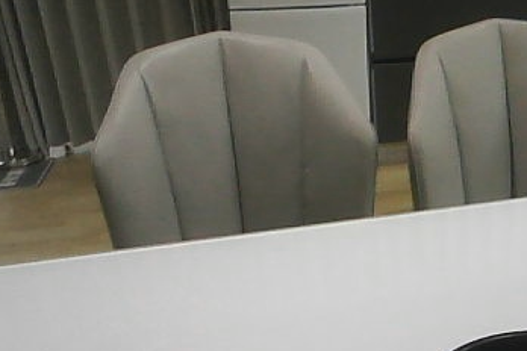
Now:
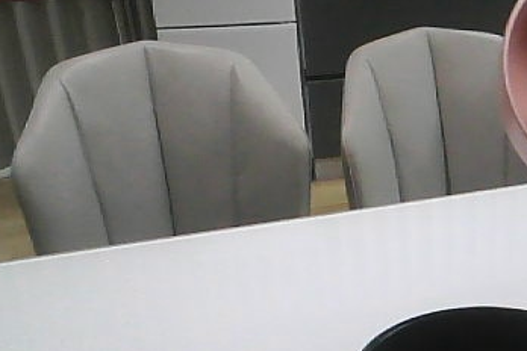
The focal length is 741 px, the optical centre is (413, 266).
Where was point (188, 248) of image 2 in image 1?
[257, 246]
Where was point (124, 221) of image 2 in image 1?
[196, 213]
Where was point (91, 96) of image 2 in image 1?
[168, 87]
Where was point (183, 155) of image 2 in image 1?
[253, 146]
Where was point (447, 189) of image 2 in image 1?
[511, 187]
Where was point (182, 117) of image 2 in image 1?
[253, 109]
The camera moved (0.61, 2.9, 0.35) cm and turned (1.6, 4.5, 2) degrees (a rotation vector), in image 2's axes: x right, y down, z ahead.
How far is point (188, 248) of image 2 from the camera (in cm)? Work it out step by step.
Match in image 1: (257, 246)
Lens distortion: small
Without the rotation = (257, 246) rotated by (-1.6, -4.5, -2) degrees = (195, 273)
Disparity in y = 273 - 248 = 25 px
Pixels from centre = 273 - 266 = 7 px
Depth = (focal length · move down - pixels from centre · move ahead) / disparity = (741 · 2.9 - 7 · 0.35) / 25 = (2148.9 - 2.45) / 25 = 2146.45 / 25 = 85.9 cm
